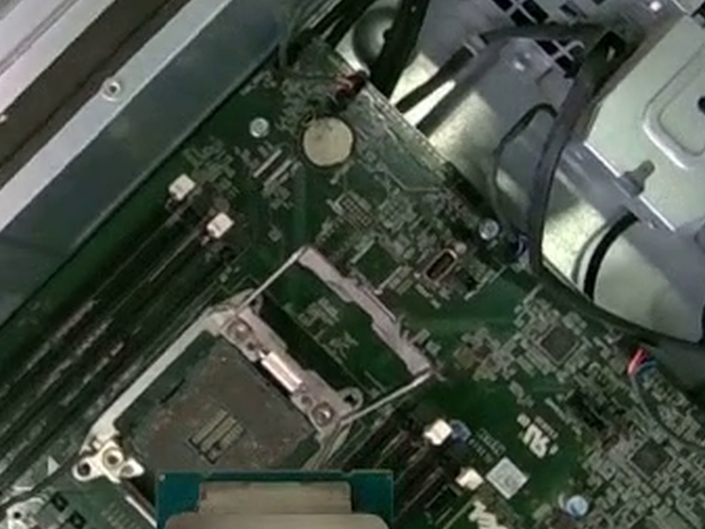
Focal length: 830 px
Prompt: Tell me the distance between the socket near (233, 396) and pixel (645, 490). Answer in centimeters.
Response: 16.9 centimeters

Prompt: Compute the norm of the vector from pixel (680, 498) to pixel (273, 494). Answer in centimeters.
Response: 24.8 centimeters

Prompt: Determine whether pixel (645, 490) or pixel (252, 30) is closer to the camera.
Response: pixel (252, 30)

Prompt: The socket near (233, 396) vs pixel (273, 494): is the first one nearer the camera?
Response: no

Prompt: Tell me how far into the scene pixel (21, 446) sits, measured from the camera. Answer in centimeters.
Response: 31.3 centimeters

Prompt: Give me the depth of pixel (122, 402). Answer in centimeters.
Response: 31.9 centimeters

